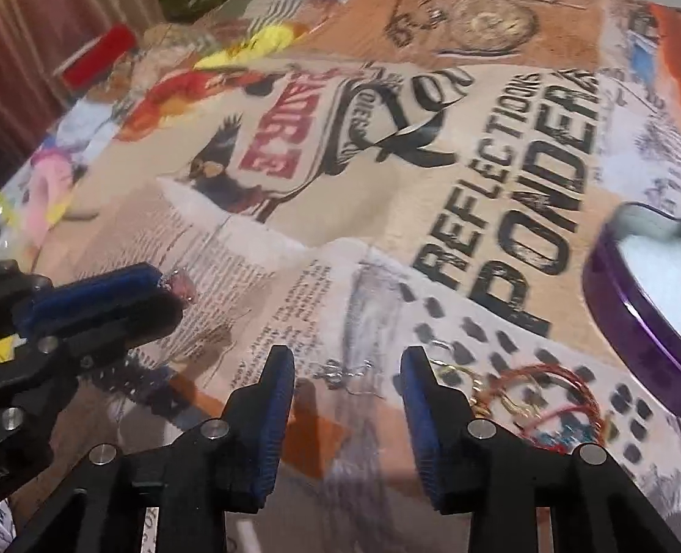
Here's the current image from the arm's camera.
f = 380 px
The nearer to the camera, of point (426, 464) and point (306, 16), is point (426, 464).
Point (248, 383) appears at a camera distance of 14 cm.
As far as I can tell, point (199, 213) is 21 cm from the camera.
From where the picture was taken, point (627, 259) is about 13 cm away.
Going straight from point (426, 464) to point (248, 383) covers 9 cm.
The estimated depth of point (211, 317) from the camera is 18 cm.
